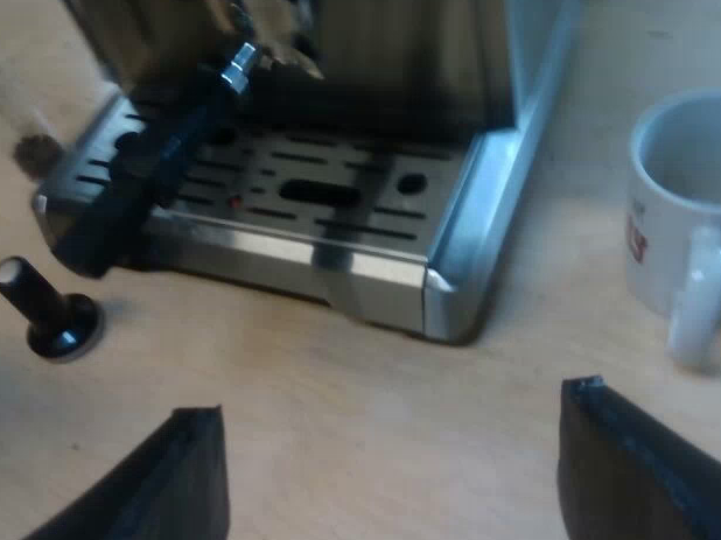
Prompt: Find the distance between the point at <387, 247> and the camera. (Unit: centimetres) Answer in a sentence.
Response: In this image, the depth of the point at <387, 247> is roughly 40.4 cm.

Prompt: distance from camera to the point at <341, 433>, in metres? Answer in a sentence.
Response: Relative to the camera, the point at <341, 433> sits at a depth of 0.405 m.

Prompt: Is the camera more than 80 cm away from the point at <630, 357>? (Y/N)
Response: N

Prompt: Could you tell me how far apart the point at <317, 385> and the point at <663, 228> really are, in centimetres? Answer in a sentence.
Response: The distance from the point at <317, 385> to the point at <663, 228> is 21.1 cm.

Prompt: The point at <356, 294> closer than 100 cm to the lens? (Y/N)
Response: Y

